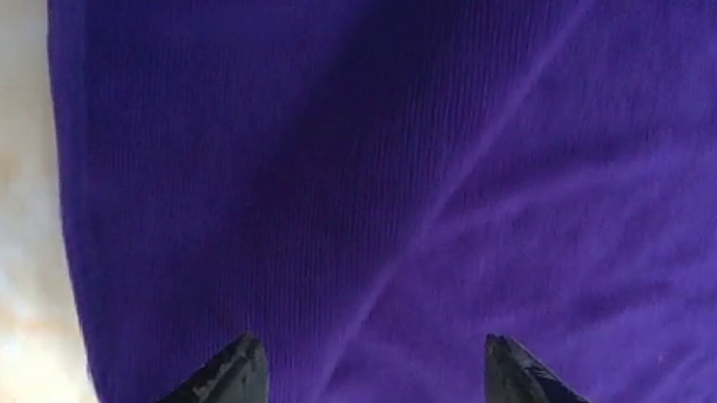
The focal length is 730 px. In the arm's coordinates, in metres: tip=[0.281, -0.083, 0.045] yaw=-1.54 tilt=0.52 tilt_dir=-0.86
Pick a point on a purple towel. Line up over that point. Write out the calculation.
Purple towel: pixel (628, 108)
Where the gripper would land: (328, 287)
Error right in the image ~ 0.087 m
Error up in the image ~ 0.028 m
Image right, in the arm's axes = (cos(yaw), sin(yaw)) = (cos(-1.54), sin(-1.54)) = (0.031, -1.000)
Image up, in the arm's axes = (-sin(yaw), cos(yaw)) = (1.000, 0.031)
Move = error right * image right + error up * image up = 0.087 * (0.031, -1.000) + 0.028 * (1.000, 0.031) = (0.031, -0.086) m
Goal = tip + move = (0.281, -0.083) + (0.031, -0.086) = (0.312, -0.169) m
Distance to move = sqrt(0.031**2 + (-0.086)**2) = 0.091 m
Lined up to begin with (within 0.02 m)? 0.091 >= 0.02, so no
